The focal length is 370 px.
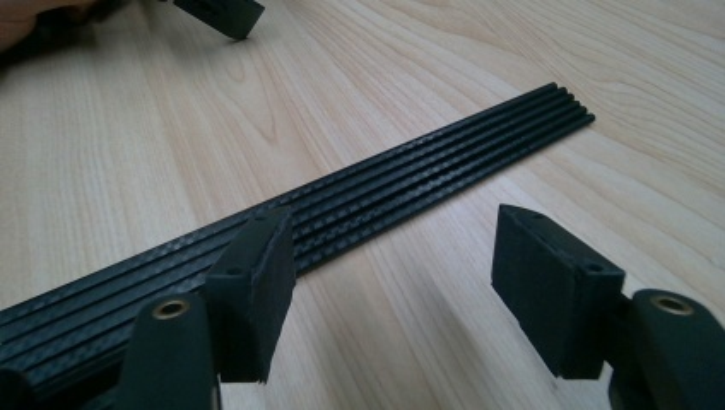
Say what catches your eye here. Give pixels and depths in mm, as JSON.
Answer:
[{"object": "strip", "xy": [385, 197], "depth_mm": 143}]

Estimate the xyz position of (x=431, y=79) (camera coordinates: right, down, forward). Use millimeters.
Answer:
(35, -63, 184)

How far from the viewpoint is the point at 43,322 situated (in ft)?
0.40

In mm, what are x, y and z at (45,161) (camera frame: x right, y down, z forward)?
(-142, -20, 166)

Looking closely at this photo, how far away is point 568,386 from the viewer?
10.8 centimetres

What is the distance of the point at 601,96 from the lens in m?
0.17

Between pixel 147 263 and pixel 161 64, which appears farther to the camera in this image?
pixel 161 64

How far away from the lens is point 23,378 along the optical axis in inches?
4.34

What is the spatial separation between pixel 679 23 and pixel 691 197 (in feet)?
0.40

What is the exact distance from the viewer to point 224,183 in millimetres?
155

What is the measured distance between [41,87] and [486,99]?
229 millimetres

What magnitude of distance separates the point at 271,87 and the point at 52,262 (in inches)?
4.62

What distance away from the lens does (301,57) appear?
19.9cm

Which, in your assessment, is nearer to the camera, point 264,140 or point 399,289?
point 399,289

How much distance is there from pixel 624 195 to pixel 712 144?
1.98 inches

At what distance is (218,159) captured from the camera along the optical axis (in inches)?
6.37

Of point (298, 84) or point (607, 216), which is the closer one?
point (607, 216)

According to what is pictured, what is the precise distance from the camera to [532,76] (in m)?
0.18
